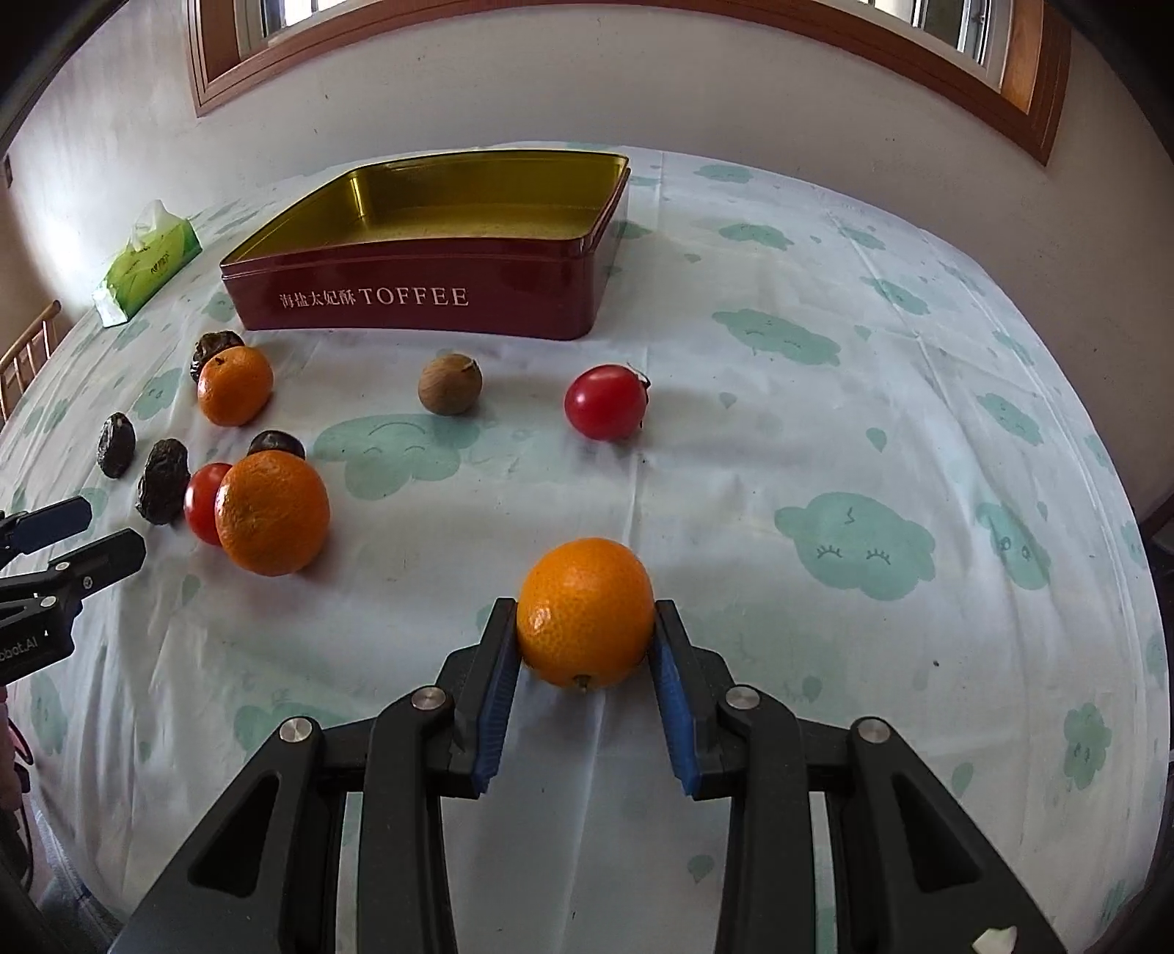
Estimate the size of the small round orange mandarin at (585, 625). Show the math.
Real size ≈ 3.7 cm
Opposite edges: (585, 539), (585, 689)
Apparent size = 689 - 539 = 150 px
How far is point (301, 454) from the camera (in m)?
0.151
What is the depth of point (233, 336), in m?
0.191
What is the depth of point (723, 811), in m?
0.099
